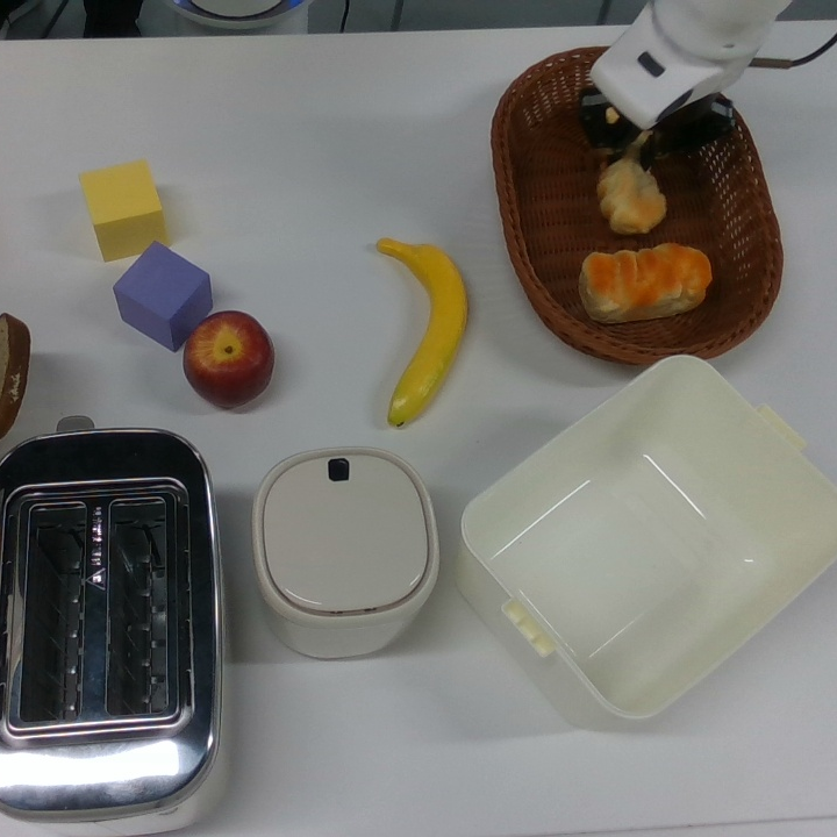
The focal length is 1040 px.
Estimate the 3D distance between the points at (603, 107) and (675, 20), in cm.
15.0
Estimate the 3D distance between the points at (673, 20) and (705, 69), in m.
0.04
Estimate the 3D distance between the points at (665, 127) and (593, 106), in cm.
6.4
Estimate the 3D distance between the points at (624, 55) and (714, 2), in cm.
8.4
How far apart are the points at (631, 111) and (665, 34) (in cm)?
5.8
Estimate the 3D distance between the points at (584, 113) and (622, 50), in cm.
11.9
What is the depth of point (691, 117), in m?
0.85
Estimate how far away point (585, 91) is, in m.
0.90
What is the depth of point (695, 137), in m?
0.92
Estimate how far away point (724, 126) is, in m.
0.90
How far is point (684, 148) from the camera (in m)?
0.94
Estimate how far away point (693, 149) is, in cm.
93.3
